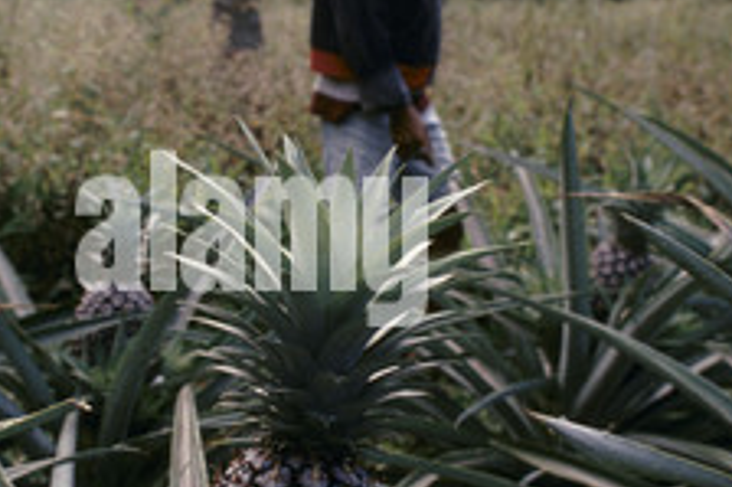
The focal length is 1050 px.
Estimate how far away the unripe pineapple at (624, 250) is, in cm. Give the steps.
Edge pixels: (609, 210), (609, 300)
Real size: about 21.0 cm
Size in the image = 300 - 210 = 90 px
Depth = focal length * real size / size in the image = 1050 * 21.0 / 90 = 245.0 cm
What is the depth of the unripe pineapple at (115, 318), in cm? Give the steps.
Edge pixels: (76, 308), (150, 308)
Real size: about 14.8 cm
Size in the image = 150 - 76 = 74 px
Depth = focal length * real size / size in the image = 1050 * 14.8 / 74 = 210.0 cm
